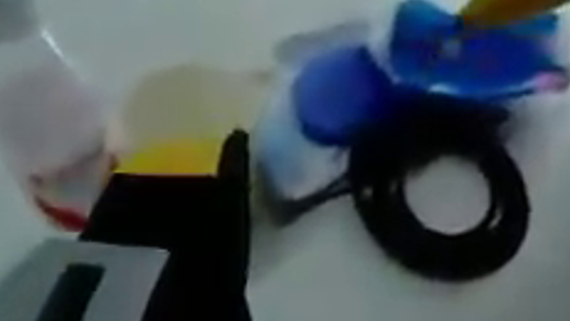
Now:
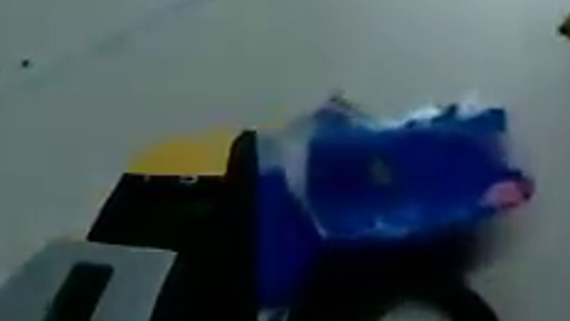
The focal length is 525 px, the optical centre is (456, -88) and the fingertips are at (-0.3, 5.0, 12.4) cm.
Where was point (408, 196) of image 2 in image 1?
[467, 69]
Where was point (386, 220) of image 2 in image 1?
[446, 83]
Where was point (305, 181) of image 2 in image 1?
[387, 47]
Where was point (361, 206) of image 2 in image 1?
[429, 70]
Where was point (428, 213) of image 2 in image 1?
[481, 84]
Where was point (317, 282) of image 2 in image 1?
[377, 128]
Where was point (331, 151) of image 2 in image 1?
[410, 32]
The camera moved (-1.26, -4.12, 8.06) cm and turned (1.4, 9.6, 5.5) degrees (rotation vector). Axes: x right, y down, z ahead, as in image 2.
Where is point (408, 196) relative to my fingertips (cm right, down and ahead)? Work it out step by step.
Match in image 1: (467, 69)
Lens distortion: too large to triangulate
Depth ≈ 26.4 cm
Right of the camera ≈ -2.7 cm
Down from the camera ≈ 16.0 cm
From the fingertips = (right, down, depth) - fingertips = (-2.7, 16.0, 26.4) - (-0.3, 5.0, 12.4) = (-2.4, 11.0, 14.0) cm
Between the fingers? no
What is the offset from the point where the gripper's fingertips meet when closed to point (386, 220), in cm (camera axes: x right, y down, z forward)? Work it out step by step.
Match in image 1: (446, 83)
Lens distortion: too large to triangulate
Depth ≈ 24.3 cm
Right of the camera ≈ -3.7 cm
Down from the camera ≈ 16.4 cm
From the fingertips = (right, down, depth) - fingertips = (-3.7, 16.4, 24.3) - (-0.3, 5.0, 12.4) = (-3.4, 11.4, 11.9) cm
Between the fingers? no
